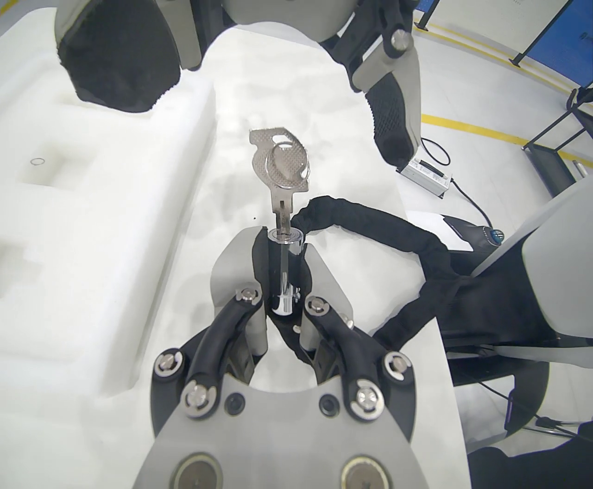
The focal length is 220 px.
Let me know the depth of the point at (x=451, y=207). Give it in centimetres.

120.9

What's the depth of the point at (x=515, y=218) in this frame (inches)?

50.5

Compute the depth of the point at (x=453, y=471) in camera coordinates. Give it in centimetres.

17.3

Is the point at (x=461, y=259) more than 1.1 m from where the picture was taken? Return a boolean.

False

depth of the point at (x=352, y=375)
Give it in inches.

2.5

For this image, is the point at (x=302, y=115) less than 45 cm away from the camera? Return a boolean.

True

